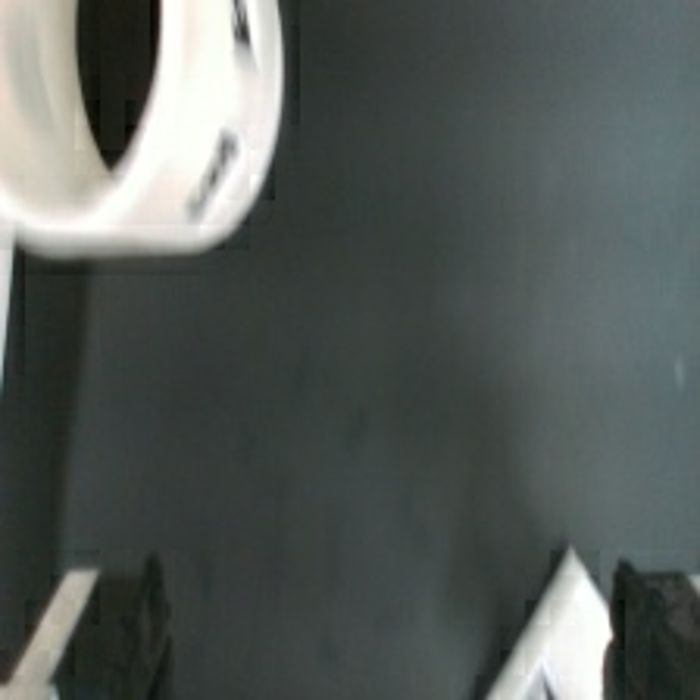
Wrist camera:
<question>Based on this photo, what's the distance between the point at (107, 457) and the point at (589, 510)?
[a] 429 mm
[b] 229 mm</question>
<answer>b</answer>
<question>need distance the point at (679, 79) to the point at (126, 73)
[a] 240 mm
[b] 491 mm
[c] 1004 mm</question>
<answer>a</answer>
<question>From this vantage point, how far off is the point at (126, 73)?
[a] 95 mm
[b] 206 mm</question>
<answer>b</answer>
